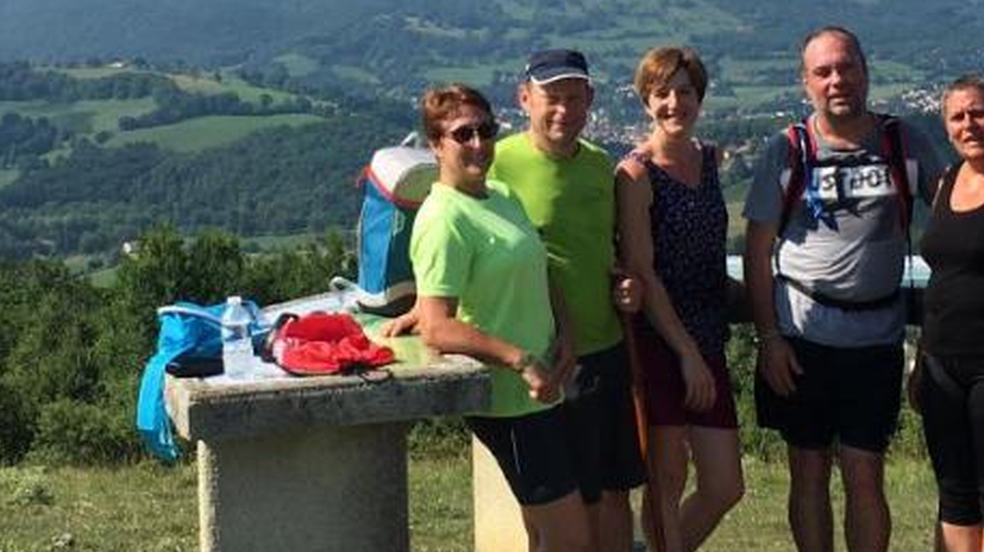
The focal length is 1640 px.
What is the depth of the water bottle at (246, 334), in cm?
647.3
